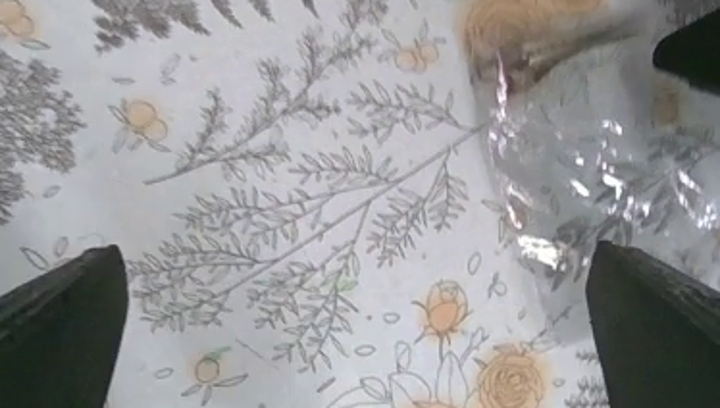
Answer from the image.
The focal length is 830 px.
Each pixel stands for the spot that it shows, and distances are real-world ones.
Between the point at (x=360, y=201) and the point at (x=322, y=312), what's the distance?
0.044 metres

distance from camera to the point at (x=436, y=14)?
0.337 metres

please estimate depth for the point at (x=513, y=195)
0.333 metres

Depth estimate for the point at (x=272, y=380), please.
0.297 metres

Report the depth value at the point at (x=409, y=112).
0.327 metres

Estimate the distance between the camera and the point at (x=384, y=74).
0.326 metres

